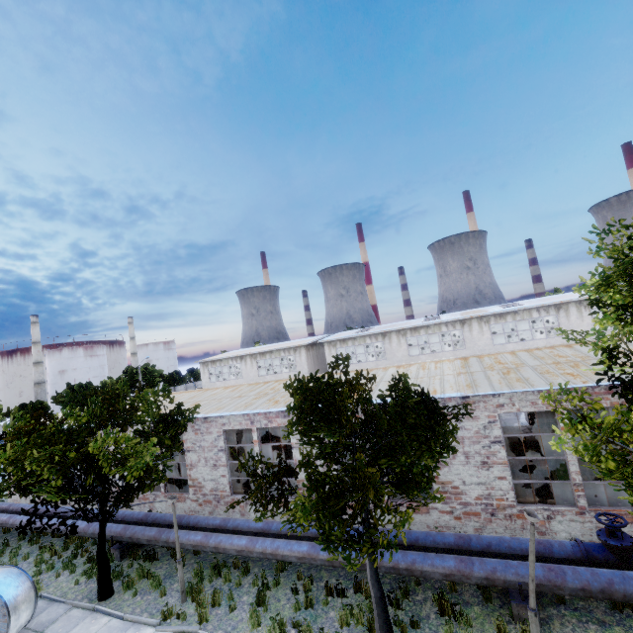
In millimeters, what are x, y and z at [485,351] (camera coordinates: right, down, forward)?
(16501, 3436, 30969)

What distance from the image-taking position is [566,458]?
34.0 ft

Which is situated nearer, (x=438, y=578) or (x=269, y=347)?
(x=438, y=578)

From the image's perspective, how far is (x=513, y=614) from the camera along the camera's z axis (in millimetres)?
7898

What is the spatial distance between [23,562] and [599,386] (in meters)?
24.5

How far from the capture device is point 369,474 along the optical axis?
621cm

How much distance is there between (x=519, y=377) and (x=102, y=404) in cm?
1580

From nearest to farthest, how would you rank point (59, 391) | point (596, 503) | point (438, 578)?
point (438, 578), point (596, 503), point (59, 391)

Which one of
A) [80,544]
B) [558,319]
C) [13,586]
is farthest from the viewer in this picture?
[558,319]

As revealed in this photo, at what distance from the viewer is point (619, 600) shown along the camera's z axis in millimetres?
7148

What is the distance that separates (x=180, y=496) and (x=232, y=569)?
6199 millimetres

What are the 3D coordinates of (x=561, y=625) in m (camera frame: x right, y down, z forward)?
(5.92, 7.48, 7.66)

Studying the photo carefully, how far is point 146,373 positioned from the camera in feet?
218

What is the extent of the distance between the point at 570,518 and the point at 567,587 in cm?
352

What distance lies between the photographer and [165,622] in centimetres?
968

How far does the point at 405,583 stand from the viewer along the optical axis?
972 cm

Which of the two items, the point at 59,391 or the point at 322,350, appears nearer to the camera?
the point at 322,350

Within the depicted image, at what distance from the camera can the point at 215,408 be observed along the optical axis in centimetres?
1677

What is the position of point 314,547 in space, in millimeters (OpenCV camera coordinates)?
(-79, 7382, 10117)

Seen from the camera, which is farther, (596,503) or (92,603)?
(596,503)

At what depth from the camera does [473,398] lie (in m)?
11.3

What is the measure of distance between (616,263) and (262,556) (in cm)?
1276

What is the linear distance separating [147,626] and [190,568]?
2487 mm
